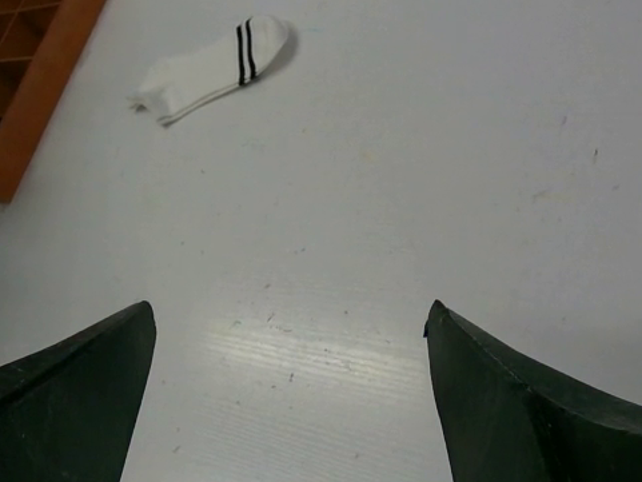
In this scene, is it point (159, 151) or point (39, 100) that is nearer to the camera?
point (159, 151)

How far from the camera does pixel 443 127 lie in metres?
0.424

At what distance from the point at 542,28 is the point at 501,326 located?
24.6 centimetres

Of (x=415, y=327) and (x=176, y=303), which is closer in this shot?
(x=415, y=327)

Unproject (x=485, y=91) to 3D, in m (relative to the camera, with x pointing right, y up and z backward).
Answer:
(0.130, 0.119, -0.423)

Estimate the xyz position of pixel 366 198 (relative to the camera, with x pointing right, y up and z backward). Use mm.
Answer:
(36, 34, -425)

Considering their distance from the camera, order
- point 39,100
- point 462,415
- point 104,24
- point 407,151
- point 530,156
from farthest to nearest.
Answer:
1. point 104,24
2. point 39,100
3. point 407,151
4. point 530,156
5. point 462,415

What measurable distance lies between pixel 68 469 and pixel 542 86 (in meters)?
0.412

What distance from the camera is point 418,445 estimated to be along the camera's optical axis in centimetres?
33.8

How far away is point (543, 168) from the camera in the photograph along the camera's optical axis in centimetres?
38.0

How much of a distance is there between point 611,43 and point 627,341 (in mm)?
225

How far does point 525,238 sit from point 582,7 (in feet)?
0.658

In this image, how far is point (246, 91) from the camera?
52.2 centimetres

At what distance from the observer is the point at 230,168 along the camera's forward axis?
19.31 inches

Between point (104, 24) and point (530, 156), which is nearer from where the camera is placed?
point (530, 156)

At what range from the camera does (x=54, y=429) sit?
90 millimetres

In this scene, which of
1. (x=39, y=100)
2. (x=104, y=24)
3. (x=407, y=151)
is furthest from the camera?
(x=104, y=24)

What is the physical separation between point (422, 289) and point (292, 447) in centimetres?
14.5

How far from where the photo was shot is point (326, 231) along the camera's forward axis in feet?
1.400

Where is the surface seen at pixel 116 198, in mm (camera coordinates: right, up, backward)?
(-209, 44, -532)

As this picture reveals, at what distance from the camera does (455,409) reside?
0.120 metres

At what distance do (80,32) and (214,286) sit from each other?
42.7cm

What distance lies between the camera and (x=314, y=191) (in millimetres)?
446
